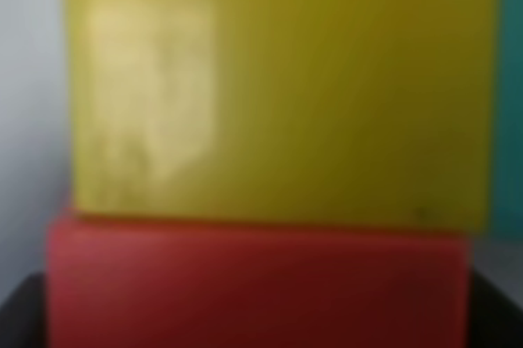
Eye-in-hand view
1. Check whether the red cube at <256, 326> sits less than 4 cm away from the jaw tips. True or false?
True
